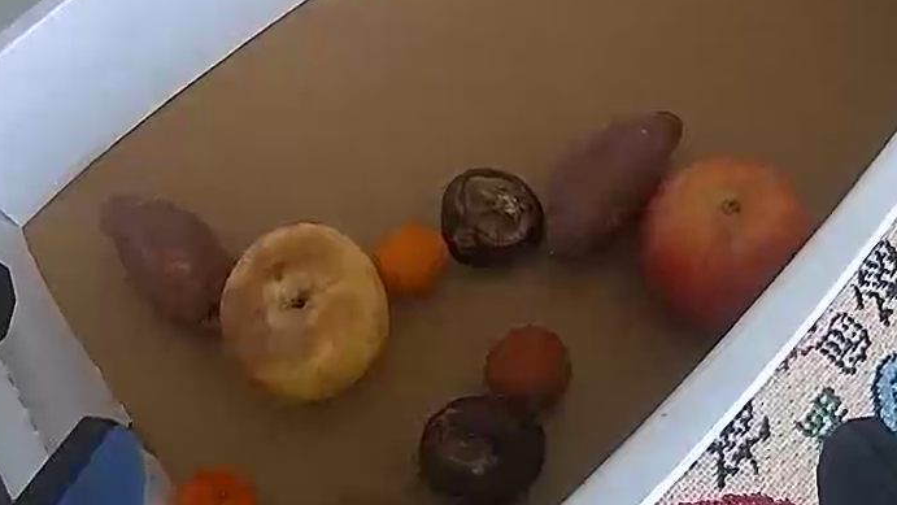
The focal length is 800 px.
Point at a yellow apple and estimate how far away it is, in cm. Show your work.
Pixel: (305, 310)
Opposite edges: (242, 250), (365, 373)
Apparent span = √((365 - 242)² + (373 - 250)²) = 174 px
Real span ≈ 6.4 cm
Depth = focal length × real span / apparent span = 800 × 6.4 / 174 = 29.4 cm
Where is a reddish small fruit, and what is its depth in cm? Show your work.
Pixel: (530, 364)
Opposite edges: (489, 351), (572, 376)
Apparent span = √((572 - 489)² + (376 - 351)²) = 87 px
Real span ≈ 3.2 cm
Depth = focal length × real span / apparent span = 800 × 3.2 / 87 = 29.4 cm
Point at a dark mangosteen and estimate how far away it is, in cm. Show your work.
Pixel: (491, 216)
Opposite edges: (440, 218), (547, 218)
Apparent span = 547 - 440 = 107 px
Real span ≈ 4.3 cm
Depth = focal length × real span / apparent span = 800 × 4.3 / 107 = 32.1 cm
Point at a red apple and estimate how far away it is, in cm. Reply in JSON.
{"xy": [723, 240], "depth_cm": 27.3}
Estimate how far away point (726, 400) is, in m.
0.201
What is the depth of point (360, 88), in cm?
39.0
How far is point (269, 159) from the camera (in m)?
0.373
